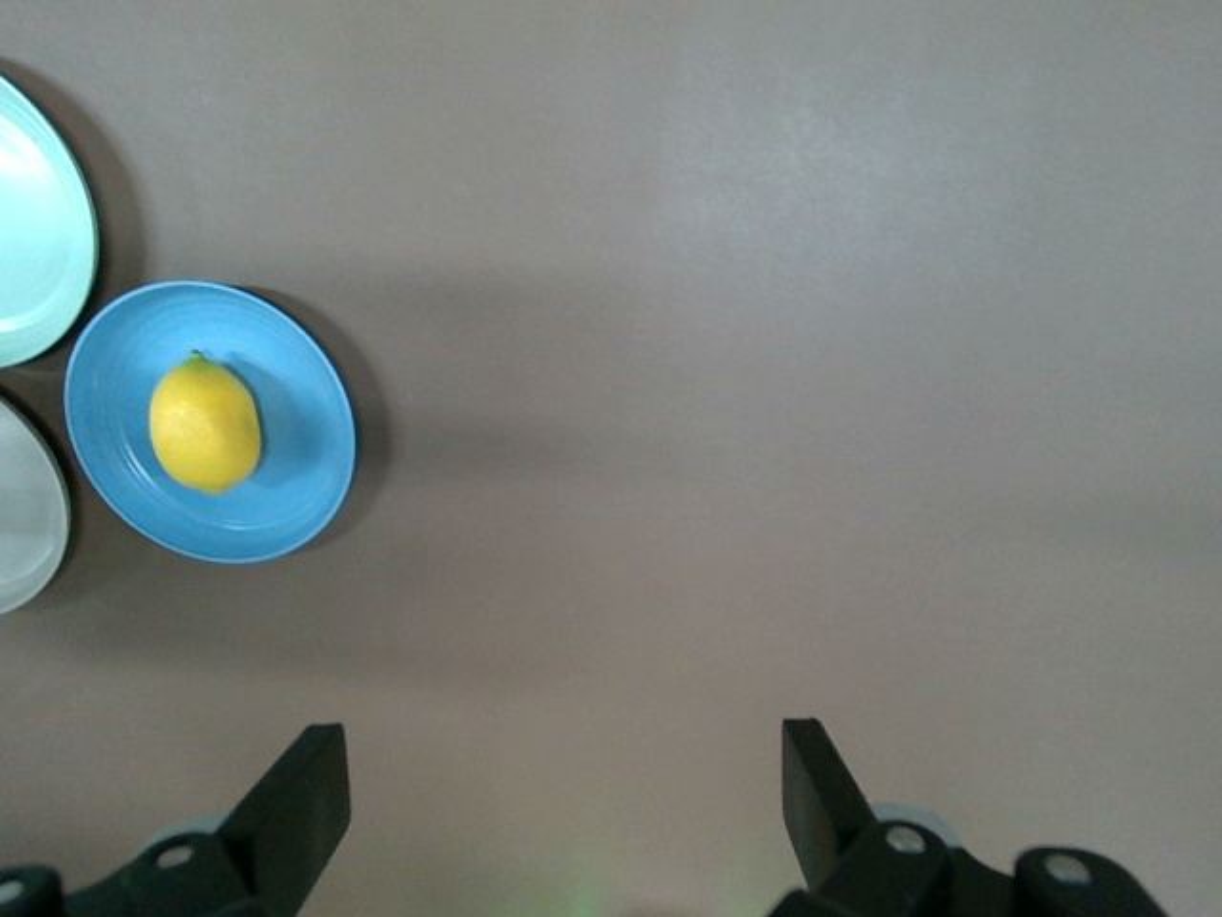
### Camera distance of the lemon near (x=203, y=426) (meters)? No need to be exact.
Roughly 0.46 meters.

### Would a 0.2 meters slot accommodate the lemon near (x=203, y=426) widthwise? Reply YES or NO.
YES.

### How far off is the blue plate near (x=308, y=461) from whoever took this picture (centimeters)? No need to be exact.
Its depth is about 52 centimeters.

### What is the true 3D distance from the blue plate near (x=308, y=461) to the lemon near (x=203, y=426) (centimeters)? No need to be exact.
approx 8 centimeters

